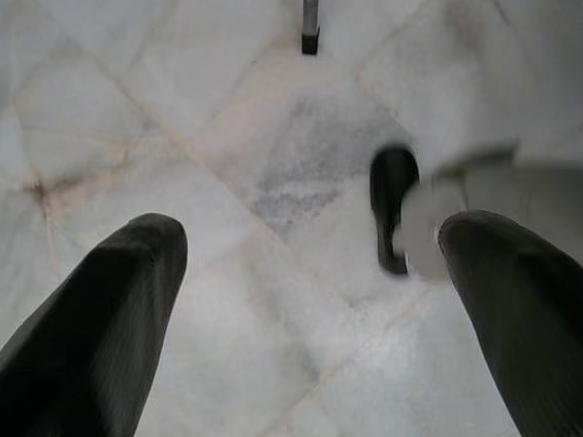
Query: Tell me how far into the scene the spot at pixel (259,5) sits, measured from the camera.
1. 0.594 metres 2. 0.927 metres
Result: 1.
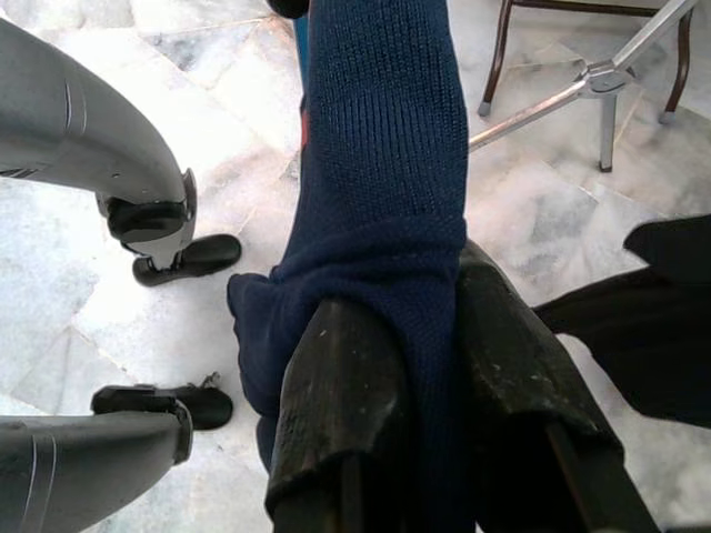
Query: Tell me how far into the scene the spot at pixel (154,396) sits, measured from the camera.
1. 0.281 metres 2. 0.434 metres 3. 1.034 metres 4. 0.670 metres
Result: 2.
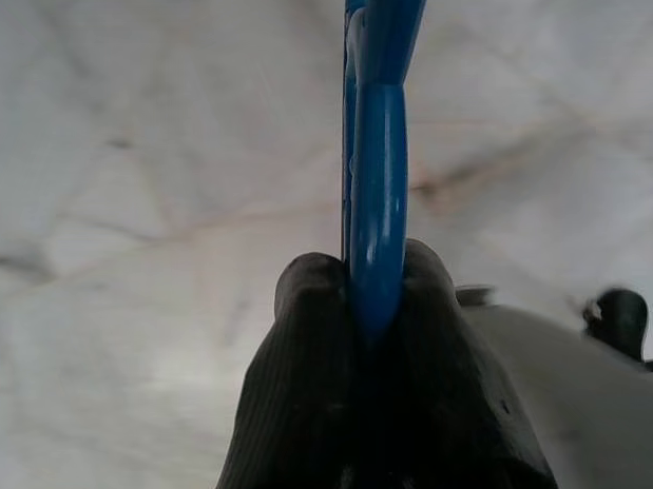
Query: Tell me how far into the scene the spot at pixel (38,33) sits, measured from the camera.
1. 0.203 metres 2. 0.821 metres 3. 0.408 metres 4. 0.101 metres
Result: 2.
